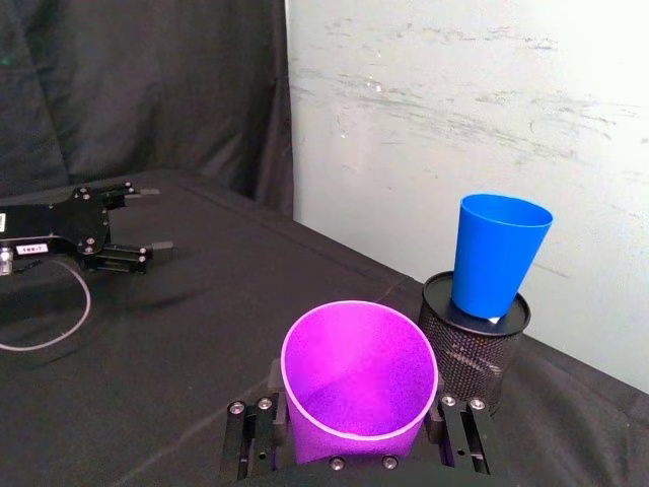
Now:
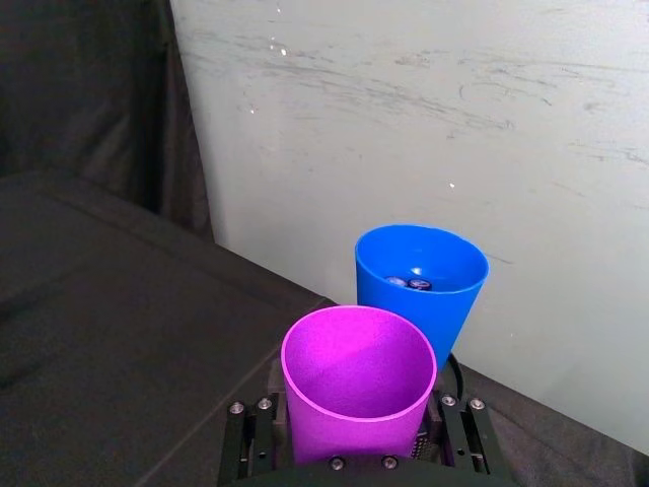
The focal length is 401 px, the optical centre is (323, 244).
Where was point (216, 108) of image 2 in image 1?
[311, 132]
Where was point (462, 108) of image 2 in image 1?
[532, 139]
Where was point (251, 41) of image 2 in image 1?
[351, 78]
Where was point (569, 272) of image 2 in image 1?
[623, 287]
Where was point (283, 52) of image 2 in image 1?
[378, 88]
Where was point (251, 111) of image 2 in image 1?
[342, 135]
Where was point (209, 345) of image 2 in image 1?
[318, 296]
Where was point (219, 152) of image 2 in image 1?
[307, 170]
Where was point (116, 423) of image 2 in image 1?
[256, 334]
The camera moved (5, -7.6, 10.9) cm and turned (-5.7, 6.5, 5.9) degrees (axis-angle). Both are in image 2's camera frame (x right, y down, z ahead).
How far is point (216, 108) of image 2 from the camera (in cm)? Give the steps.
Same point in image 1: (311, 132)
Lens distortion: small
Without the rotation = (311, 132) rotated by (5.7, -6.5, -5.9) degrees = (250, 90)
Shift in x = 250 - 216 = 34 px
Pixels from centre = 250 - 323 = -73 px
Depth = (focal length × move right - pixels from centre × move ahead) / shift = (401 × 5 - (-73) × 10.9) / 34 = (2005 - (-795.7)) / 34 = 2800.7 / 34 = 82.4 cm
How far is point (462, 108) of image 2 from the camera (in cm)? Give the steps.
Same point in image 1: (532, 139)
Lens distortion: small
Without the rotation = (532, 139) rotated by (5.7, -6.5, -5.9) degrees = (470, 83)
Shift in y = 83 - 108 = -25 px
Pixels from centre = 83 - 244 = -161 px
Depth = (focal length × move down - pixels from centre × move ahead) / shift = (401 × (-7.6) - (-161) × 10.9) / (-25) = (-3047.6 - (-1754.9)) / (-25) = -1292.7 / (-25) = 51.7 cm
